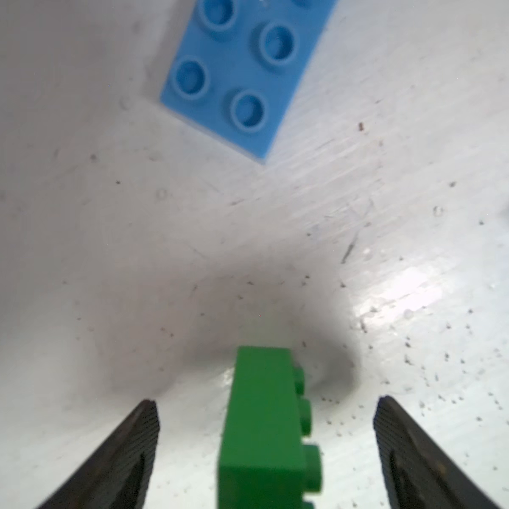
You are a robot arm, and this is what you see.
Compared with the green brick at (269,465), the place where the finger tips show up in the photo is higher.
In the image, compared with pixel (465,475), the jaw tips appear higher.
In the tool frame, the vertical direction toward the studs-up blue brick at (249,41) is up.
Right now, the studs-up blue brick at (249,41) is 0.103 metres from the gripper tips.
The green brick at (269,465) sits 0.035 metres from the gripper's fingertips.
